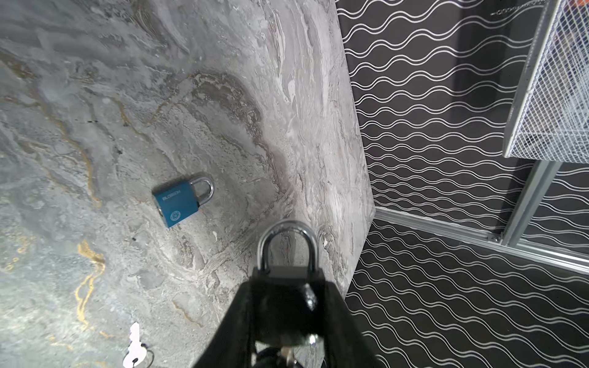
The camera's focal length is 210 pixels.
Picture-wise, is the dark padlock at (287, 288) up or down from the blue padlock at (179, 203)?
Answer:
Down.
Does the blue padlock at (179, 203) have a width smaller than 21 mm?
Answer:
No.
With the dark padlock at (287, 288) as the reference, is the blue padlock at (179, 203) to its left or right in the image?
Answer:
Left.
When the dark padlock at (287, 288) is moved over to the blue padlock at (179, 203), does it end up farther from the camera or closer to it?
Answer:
Farther.
